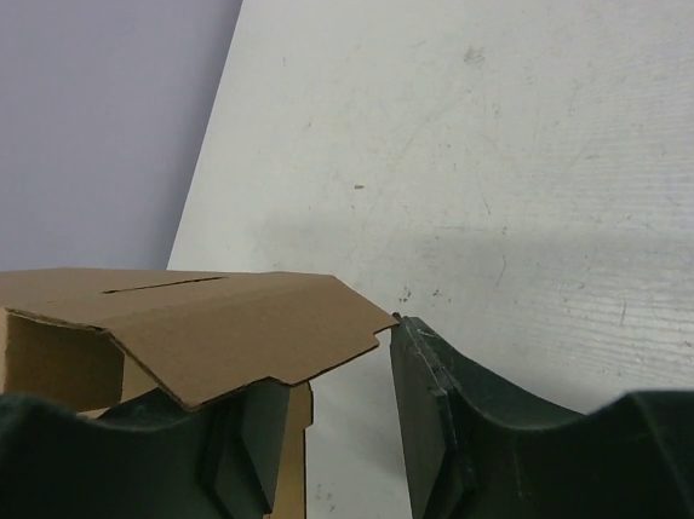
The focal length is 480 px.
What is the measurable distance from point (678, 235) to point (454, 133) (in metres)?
0.156

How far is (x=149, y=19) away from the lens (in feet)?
2.223

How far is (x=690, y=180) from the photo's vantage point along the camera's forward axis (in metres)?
0.208

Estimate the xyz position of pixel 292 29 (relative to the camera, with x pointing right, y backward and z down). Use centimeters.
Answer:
(-6.6, -56.4, -27.7)

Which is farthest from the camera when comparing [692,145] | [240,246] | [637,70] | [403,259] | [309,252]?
[240,246]

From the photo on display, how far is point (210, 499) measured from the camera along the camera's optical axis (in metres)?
0.067

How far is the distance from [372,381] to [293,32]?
0.432 metres

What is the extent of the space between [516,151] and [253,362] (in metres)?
0.239

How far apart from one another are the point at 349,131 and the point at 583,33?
20.3 centimetres

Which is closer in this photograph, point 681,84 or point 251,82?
point 681,84

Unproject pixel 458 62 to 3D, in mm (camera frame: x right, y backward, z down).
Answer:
(80, -337, -141)

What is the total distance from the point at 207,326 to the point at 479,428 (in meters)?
0.056

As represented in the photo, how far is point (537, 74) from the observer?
283 mm

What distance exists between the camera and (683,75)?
220 mm

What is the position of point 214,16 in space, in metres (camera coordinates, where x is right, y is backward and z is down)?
(-0.207, -0.734, -0.382)

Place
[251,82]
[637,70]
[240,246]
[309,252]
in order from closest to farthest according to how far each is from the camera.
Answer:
[637,70], [309,252], [240,246], [251,82]

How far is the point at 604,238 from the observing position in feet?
0.755

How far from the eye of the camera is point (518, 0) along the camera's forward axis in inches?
12.13

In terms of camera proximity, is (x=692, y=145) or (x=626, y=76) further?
(x=626, y=76)

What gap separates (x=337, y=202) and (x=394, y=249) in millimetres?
89

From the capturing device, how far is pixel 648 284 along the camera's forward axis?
211 mm

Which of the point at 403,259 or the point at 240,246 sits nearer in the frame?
the point at 403,259

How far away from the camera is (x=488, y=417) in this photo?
0.066 m
